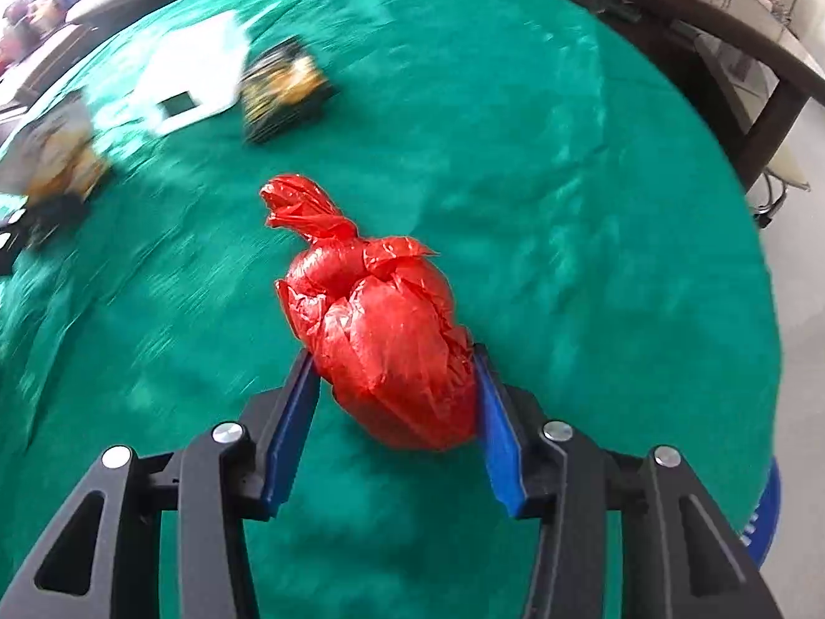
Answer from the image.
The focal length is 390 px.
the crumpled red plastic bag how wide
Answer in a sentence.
It's about 4.6 cm across.

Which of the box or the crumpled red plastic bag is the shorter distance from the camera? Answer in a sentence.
It looks like the crumpled red plastic bag is nearer.

